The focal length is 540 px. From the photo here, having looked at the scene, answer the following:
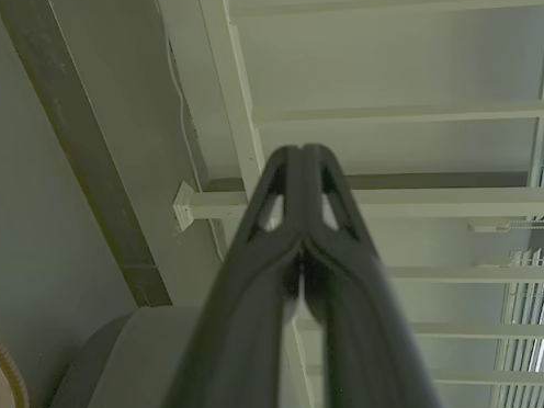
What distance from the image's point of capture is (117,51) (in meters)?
0.815

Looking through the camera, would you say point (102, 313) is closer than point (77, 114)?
No

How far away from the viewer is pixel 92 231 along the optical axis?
2.925 feet

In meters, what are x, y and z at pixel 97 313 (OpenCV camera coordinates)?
(-0.285, 0.175, 0.904)

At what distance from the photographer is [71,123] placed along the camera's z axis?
0.769m

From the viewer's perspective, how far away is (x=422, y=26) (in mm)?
972

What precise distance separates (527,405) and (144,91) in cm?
120.5

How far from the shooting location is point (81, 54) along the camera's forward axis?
720 millimetres

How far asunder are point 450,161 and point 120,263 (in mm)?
672

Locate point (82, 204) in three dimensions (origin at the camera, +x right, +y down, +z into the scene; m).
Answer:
(-0.299, -0.001, 0.858)

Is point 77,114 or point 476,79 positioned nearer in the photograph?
point 77,114

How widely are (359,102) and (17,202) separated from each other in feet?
2.248

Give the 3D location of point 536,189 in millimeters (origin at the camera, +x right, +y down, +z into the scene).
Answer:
(482, -27, 970)

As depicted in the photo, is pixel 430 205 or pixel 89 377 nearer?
pixel 89 377

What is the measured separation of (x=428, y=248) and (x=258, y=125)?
0.492 m

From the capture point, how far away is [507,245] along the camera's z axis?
111.9 centimetres

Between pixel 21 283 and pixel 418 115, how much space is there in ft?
2.058

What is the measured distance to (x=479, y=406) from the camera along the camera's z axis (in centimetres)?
142.1

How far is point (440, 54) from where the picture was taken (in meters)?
1.005

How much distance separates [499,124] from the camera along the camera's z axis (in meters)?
1.027

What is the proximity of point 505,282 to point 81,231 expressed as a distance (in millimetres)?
852
